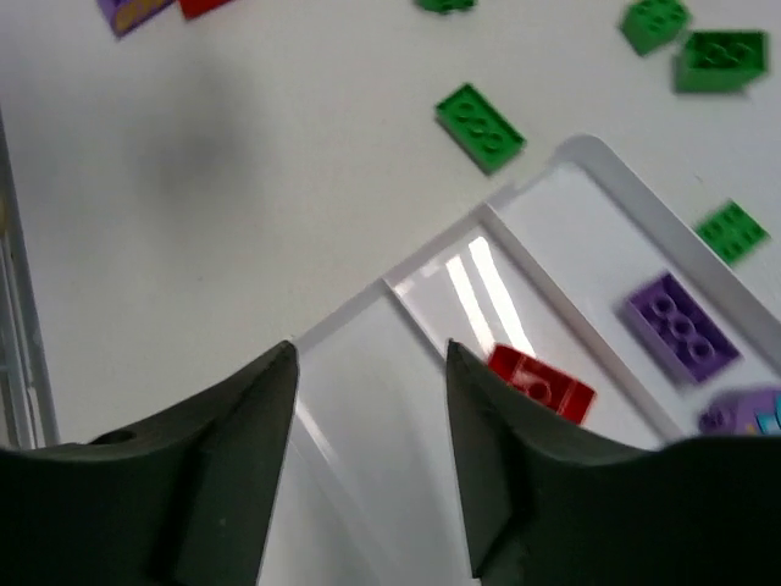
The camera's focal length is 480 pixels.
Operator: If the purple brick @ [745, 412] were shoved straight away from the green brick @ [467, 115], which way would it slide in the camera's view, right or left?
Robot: Right
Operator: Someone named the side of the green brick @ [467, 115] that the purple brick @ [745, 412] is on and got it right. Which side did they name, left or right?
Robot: Right
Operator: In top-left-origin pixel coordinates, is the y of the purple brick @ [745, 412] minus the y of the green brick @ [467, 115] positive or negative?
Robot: Positive
